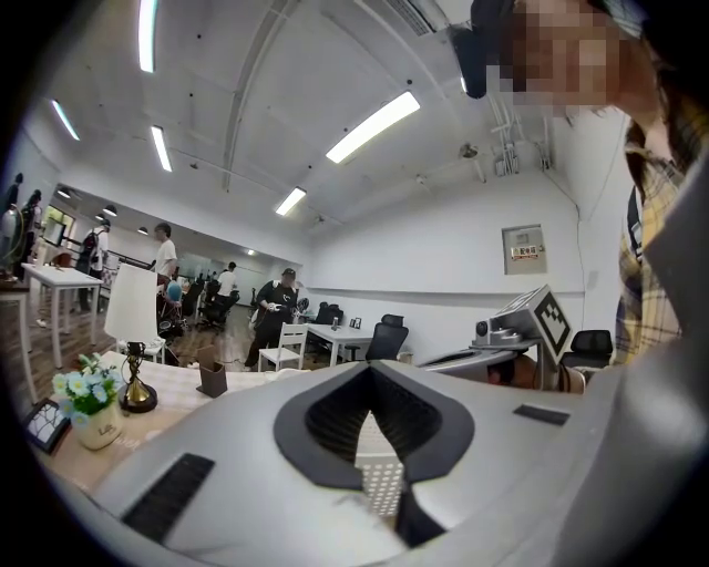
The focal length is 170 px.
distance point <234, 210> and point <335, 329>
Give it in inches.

148.8 inches

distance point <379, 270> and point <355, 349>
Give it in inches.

50.8 inches

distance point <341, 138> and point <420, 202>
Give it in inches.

58.0 inches

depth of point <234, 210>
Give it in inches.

129.5 inches

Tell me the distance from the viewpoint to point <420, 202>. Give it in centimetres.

239.1 centimetres

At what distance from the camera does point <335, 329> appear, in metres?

2.292 metres

